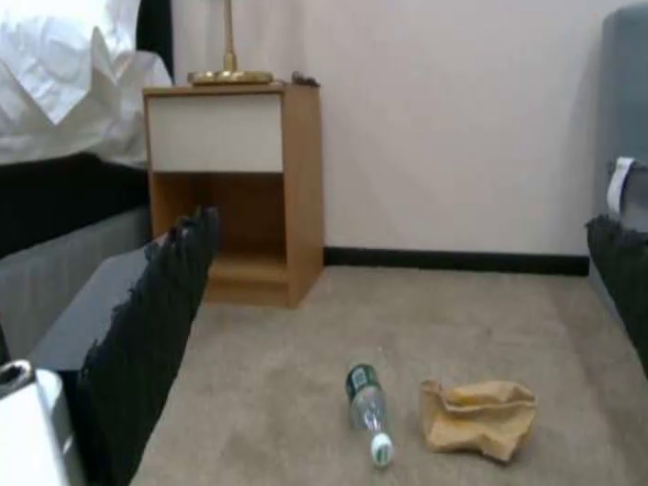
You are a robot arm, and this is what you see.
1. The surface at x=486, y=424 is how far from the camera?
About 0.69 metres.
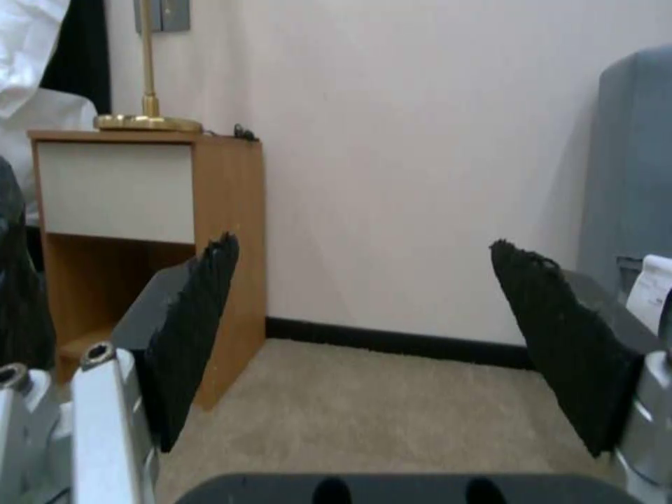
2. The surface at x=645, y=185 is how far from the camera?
About 0.66 metres.
